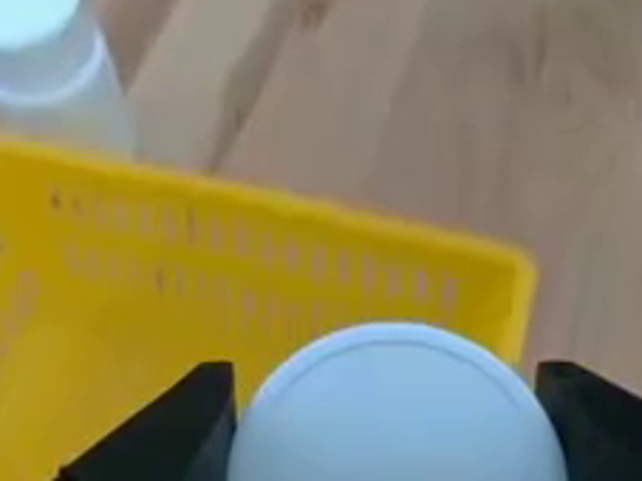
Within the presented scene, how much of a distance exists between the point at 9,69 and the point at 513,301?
15.4 cm

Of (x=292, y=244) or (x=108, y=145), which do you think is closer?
(x=292, y=244)

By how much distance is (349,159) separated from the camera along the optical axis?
0.31m

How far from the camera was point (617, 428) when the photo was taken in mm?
85

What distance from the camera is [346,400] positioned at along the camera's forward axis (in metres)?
0.10

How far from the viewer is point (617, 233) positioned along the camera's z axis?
11.55 inches

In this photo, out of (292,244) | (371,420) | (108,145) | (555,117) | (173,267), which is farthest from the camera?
(555,117)

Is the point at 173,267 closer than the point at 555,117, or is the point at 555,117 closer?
the point at 173,267

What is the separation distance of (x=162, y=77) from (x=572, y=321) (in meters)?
0.17

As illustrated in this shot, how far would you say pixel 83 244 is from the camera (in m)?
0.27

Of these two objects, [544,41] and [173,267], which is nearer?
[173,267]

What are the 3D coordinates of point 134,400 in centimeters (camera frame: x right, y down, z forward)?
(-5.5, 4.7, 26.8)

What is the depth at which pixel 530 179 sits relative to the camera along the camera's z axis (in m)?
0.31

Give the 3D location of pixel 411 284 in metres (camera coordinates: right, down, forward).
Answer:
(0.023, 0.011, 0.239)

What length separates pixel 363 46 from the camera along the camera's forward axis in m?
0.34

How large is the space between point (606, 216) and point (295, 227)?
4.45 inches

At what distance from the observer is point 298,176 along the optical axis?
0.31 metres

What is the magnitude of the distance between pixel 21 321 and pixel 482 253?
0.450ft

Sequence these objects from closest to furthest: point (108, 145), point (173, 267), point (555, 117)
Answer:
point (173, 267), point (108, 145), point (555, 117)

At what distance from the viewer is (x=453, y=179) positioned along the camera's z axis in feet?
1.01

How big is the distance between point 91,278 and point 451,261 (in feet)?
0.37

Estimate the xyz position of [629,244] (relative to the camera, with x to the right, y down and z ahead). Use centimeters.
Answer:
(9.7, 0.1, 29.1)

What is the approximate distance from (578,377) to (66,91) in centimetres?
20.5
